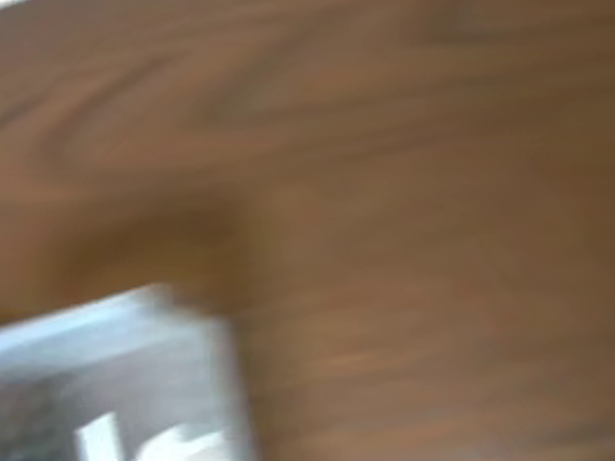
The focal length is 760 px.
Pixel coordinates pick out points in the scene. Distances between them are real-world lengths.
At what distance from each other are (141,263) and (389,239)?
15.0 centimetres

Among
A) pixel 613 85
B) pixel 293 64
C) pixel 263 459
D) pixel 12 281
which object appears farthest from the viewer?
pixel 12 281

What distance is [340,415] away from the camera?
422 mm

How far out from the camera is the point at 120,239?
48.3 cm

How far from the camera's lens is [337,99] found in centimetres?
45.1

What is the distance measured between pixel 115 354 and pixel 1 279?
0.306 ft

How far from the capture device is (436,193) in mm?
422

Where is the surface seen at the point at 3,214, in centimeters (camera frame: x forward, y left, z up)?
(51.2, 18.1, 0.9)

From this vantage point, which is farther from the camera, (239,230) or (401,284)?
(239,230)

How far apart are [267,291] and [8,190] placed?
0.181 metres

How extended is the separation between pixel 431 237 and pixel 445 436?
0.359 feet

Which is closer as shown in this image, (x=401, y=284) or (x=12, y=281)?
(x=401, y=284)

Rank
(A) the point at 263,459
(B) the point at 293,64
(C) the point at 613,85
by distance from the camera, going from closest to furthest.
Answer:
(C) the point at 613,85
(A) the point at 263,459
(B) the point at 293,64

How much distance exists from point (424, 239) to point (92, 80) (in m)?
0.232

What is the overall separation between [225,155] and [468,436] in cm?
21.5

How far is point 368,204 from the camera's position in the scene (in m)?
0.435

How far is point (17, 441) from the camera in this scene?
1.428 feet

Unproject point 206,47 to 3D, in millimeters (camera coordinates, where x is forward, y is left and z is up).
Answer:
(484, 57, 109)

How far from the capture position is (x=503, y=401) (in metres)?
0.392

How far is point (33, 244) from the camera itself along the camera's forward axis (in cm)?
50.2

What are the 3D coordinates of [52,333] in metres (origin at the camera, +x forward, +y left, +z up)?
(0.380, 0.115, -0.048)

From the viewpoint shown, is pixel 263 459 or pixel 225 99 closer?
pixel 263 459

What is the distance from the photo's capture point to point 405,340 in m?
0.415
